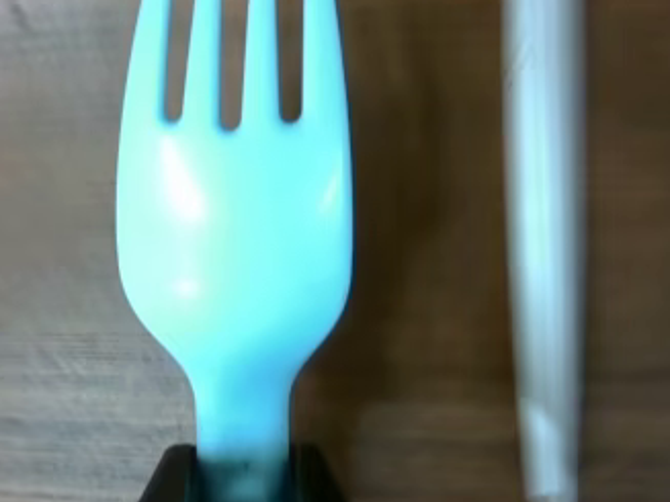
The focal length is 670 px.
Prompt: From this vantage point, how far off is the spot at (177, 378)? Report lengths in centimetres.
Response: It's about 11.1 cm away.

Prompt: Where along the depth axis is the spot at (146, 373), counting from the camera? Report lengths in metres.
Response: The spot at (146, 373) sits about 0.111 m away.

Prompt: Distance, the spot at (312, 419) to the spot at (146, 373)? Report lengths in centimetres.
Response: Best guess: 2.9 cm.

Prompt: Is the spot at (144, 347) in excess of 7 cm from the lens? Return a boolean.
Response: True

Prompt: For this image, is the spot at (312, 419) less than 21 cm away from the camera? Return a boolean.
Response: True

